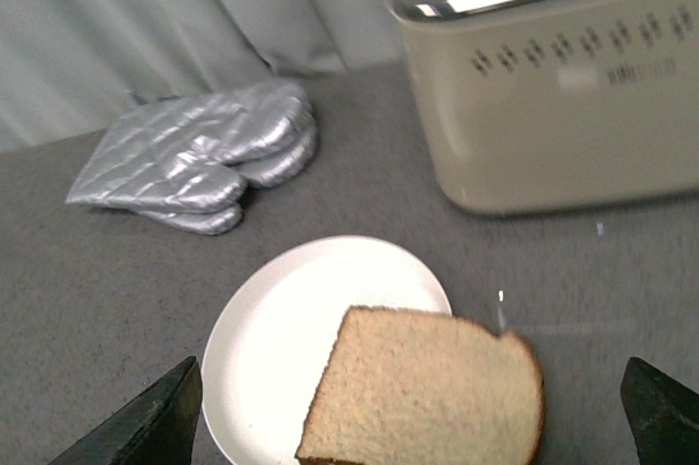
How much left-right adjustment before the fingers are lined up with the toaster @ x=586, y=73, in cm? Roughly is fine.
11 to the right
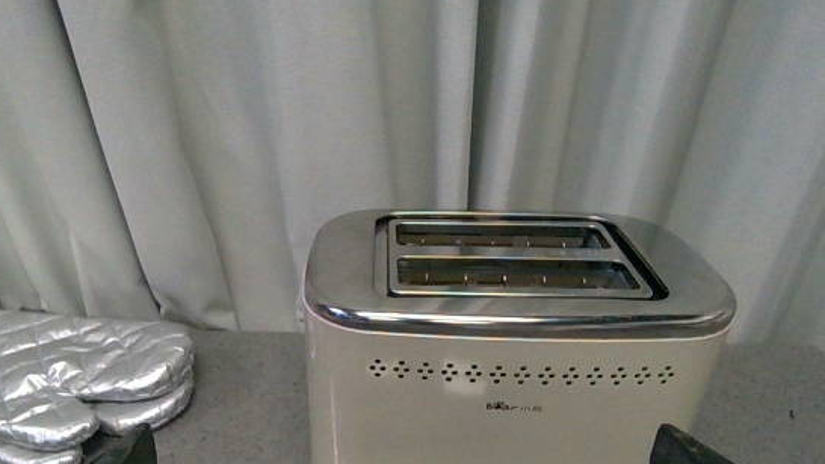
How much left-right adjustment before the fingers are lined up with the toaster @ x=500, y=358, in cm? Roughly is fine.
8 to the right
